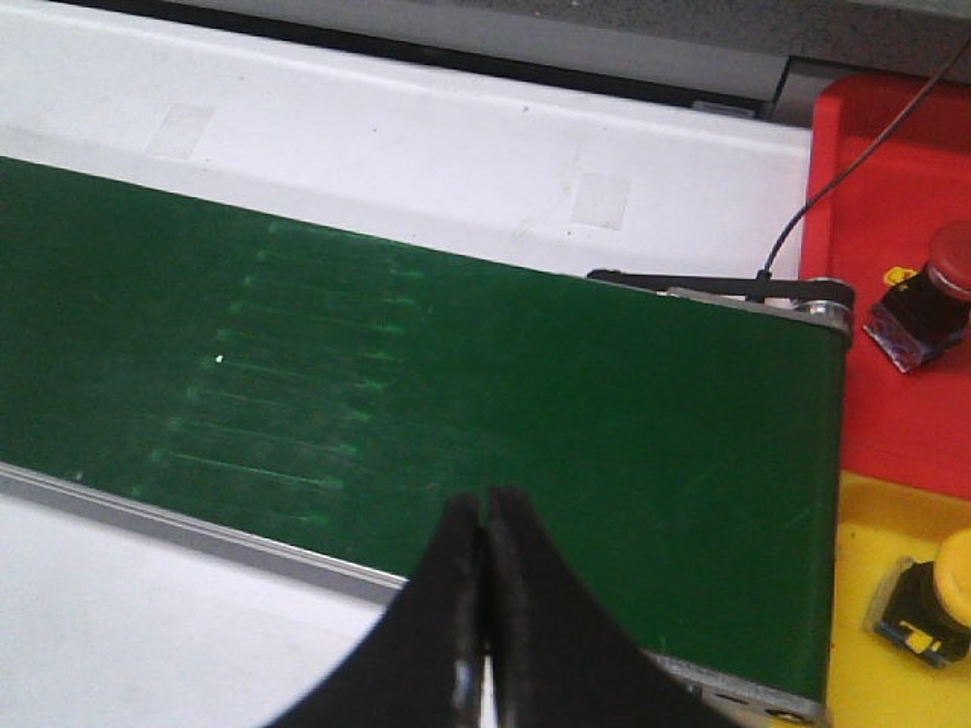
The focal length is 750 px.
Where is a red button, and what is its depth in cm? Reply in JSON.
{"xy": [949, 266], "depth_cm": 32.7}
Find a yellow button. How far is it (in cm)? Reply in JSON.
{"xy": [949, 583], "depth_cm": 26.3}
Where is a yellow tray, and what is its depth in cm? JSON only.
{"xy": [895, 524], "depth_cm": 34.2}
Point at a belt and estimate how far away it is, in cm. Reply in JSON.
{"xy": [457, 349], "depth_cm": 32.2}
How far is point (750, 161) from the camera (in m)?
0.46
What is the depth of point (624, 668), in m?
0.07
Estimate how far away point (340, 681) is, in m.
0.07
